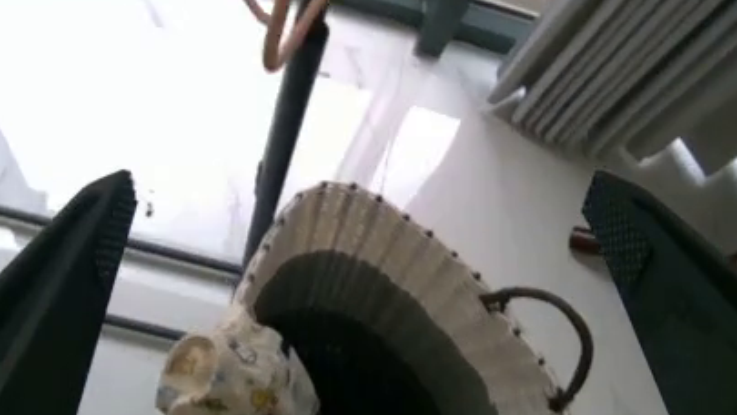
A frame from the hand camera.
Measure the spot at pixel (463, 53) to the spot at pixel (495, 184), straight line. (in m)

About 0.36 m

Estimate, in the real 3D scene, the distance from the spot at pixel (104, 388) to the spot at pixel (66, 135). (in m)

About 0.49 m

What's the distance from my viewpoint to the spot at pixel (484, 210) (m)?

About 1.30 m

